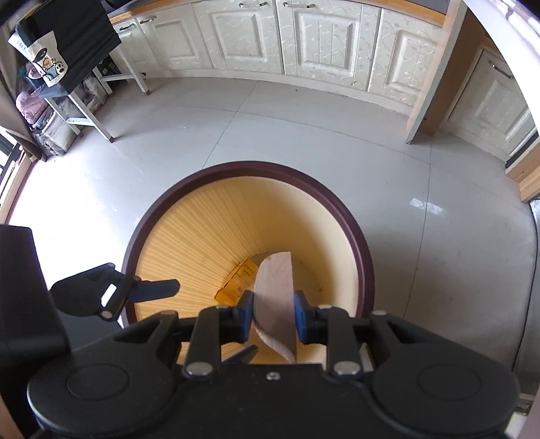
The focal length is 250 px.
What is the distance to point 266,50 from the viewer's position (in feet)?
2.616

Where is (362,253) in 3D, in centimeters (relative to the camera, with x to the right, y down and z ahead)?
(7.4, 1.6, 20.5)

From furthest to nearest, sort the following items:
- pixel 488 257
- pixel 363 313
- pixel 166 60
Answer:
pixel 166 60 > pixel 488 257 > pixel 363 313

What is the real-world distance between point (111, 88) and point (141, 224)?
1.551 m

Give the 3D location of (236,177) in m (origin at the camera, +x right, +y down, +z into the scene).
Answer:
(-0.041, -0.061, 0.260)

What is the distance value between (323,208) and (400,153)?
0.739m

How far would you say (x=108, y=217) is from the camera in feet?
2.830

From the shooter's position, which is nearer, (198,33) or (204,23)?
(204,23)

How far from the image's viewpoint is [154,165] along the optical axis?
2.975 ft

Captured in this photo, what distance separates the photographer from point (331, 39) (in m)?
0.661

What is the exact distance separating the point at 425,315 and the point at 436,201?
1.251 ft

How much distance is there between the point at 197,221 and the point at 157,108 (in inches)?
41.47

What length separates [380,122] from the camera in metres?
0.846

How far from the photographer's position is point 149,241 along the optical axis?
0.253 m

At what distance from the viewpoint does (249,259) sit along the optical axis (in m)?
0.456

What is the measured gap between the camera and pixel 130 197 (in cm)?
87.4

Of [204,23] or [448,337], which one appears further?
[204,23]

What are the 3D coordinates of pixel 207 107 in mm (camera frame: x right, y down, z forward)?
(-299, -555, 972)

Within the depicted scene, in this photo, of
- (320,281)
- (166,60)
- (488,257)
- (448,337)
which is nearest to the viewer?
(320,281)

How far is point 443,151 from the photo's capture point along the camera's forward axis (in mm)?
780

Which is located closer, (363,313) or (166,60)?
(363,313)

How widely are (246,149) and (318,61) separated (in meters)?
0.447

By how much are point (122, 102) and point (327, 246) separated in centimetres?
147.2
